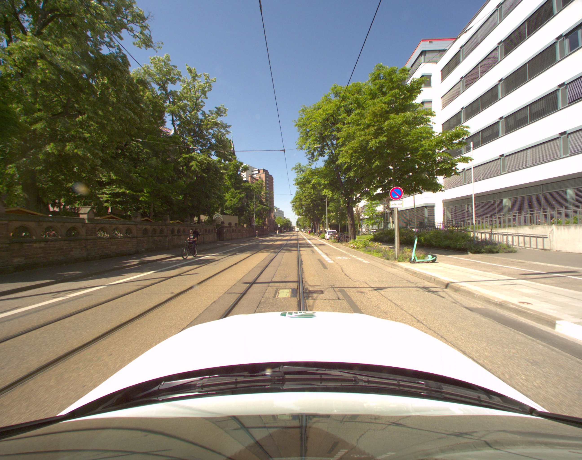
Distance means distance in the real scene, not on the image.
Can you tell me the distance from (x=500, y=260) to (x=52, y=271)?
1823cm

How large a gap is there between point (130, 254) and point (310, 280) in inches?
537

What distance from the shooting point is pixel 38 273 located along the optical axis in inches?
335

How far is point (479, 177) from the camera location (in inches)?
801

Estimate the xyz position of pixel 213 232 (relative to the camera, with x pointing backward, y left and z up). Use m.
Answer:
(-28.77, 10.73, -0.45)

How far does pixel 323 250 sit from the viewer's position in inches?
638

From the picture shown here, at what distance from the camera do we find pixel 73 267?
386 inches

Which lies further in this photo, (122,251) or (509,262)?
(122,251)

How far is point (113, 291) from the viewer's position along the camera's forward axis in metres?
5.78

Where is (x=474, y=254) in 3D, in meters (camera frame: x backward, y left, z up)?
(-10.89, -8.98, -1.26)

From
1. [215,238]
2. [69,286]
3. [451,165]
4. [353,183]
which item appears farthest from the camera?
[215,238]

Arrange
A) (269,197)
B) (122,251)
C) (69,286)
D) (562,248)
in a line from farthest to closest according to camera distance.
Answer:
(269,197)
(122,251)
(562,248)
(69,286)

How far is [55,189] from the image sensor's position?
1702 centimetres

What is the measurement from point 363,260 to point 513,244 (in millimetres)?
9631

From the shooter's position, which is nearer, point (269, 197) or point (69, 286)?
point (69, 286)

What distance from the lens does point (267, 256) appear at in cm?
1314

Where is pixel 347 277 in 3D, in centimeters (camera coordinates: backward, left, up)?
(-695, -168, -153)

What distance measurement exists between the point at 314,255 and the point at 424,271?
683 cm

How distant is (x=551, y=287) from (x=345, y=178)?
44.6 ft

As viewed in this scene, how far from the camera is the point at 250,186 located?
61849 mm

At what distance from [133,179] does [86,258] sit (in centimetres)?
733

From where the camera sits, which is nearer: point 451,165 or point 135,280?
point 135,280

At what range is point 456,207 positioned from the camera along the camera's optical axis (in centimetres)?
2330
